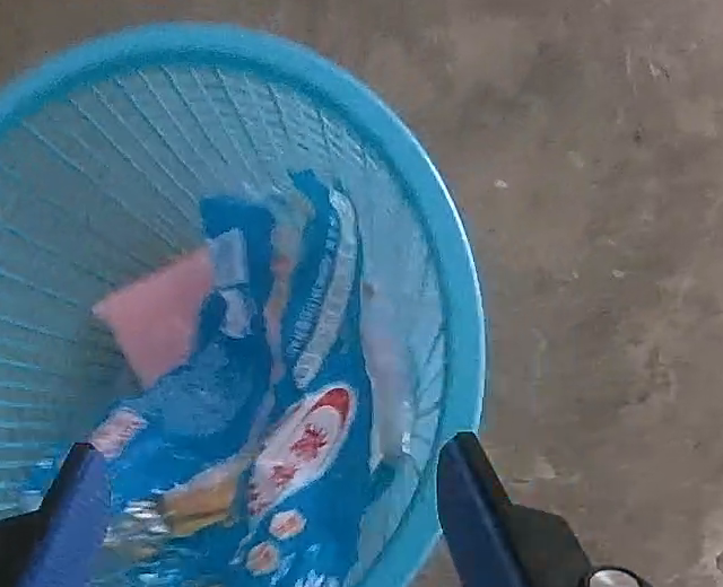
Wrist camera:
measured depth of pixel (x=659, y=452) (centimetres): 37.9
straight-line distance pixel (x=575, y=493) to pixel (x=659, y=452) (centimetres): 5.6
pixel (x=716, y=326) / pixel (x=63, y=15) distance (centimetres): 56.2
range to pixel (x=355, y=1) (centimetres): 48.0
pixel (x=575, y=493) camera range (centimetres): 38.4
real distance pixel (x=437, y=15) to pixel (x=568, y=316) (centimetres): 22.7
